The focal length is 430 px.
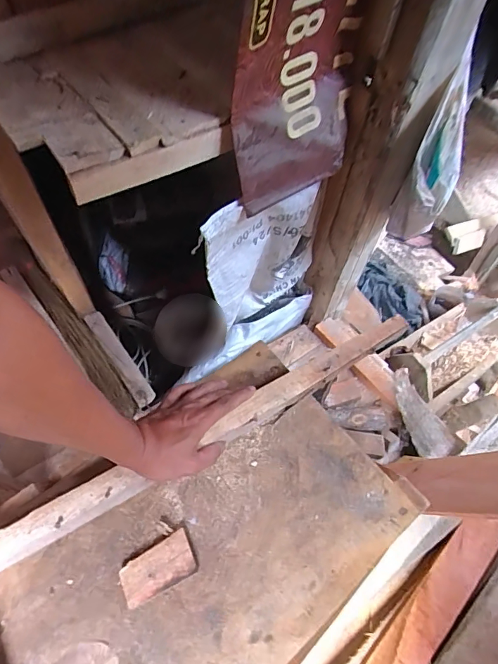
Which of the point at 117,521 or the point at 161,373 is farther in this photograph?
the point at 161,373

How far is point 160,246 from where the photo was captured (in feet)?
4.83

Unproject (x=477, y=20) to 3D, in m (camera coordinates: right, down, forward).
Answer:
(0.307, -0.419, 0.572)

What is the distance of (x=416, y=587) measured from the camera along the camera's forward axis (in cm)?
88.6

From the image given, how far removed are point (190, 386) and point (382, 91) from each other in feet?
1.77

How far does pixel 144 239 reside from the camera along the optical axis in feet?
4.82

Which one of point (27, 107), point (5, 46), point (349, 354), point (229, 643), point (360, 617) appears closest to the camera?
point (229, 643)

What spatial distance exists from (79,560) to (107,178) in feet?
1.65

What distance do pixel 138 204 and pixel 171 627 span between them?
113.9 centimetres

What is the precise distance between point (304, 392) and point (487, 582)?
0.71 metres

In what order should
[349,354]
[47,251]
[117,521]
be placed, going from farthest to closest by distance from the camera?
[47,251]
[349,354]
[117,521]

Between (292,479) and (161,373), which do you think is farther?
(161,373)

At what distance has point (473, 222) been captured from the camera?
173.9 cm

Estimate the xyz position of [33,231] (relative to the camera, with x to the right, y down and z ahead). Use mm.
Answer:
(-521, -242, 1029)

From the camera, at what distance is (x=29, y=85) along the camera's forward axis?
0.68m

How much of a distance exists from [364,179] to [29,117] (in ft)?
1.90

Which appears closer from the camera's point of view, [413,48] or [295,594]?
[295,594]

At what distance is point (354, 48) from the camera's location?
2.164 feet

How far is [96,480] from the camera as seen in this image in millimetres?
457

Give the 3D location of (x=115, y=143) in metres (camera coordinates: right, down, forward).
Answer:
(-0.194, -0.276, 0.621)

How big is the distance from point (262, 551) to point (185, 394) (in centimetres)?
19.4

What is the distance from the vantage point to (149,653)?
1.374 ft

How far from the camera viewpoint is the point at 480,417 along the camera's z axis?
1.60 metres
